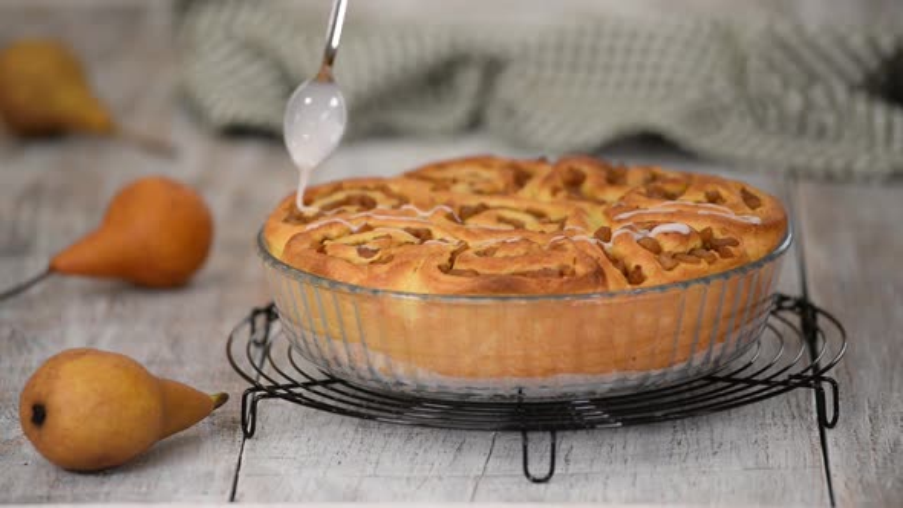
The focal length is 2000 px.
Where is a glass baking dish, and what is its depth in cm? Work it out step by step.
Location: (524, 332)
Opposite edges: (285, 332), (762, 328)
Size in the image = √((762 − 285)² + (332 − 328)²) = 477 px
True size ≈ 23.1 cm
Depth = focal length × true size ÷ size in the image = 2000 × 23.1 ÷ 477 = 96.9 cm
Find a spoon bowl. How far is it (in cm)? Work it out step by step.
Location: (314, 123)
Opposite edges: (303, 167), (323, 81)
Size in the image = √((323 − 303)² + (167 − 81)²) = 88 px
True size ≈ 4.8 cm
Depth = focal length × true size ÷ size in the image = 2000 × 4.8 ÷ 88 = 109.1 cm
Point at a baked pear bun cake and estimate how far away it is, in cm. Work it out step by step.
Location: (525, 276)
Opposite edges: (268, 280), (778, 267)
Size in the image = √((778 − 268)² + (280 − 267)²) = 510 px
True size ≈ 25.2 cm
Depth = focal length × true size ÷ size in the image = 2000 × 25.2 ÷ 510 = 98.8 cm
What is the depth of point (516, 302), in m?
0.944
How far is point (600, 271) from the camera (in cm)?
96.4
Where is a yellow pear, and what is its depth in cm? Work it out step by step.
Location: (104, 409)
Opposite edges: (19, 412), (224, 403)
Size in the image = √((224 − 19)² + (412 − 403)²) = 205 px
True size ≈ 9.8 cm
Depth = focal length × true size ÷ size in the image = 2000 × 9.8 ÷ 205 = 95.6 cm
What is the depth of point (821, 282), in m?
1.269
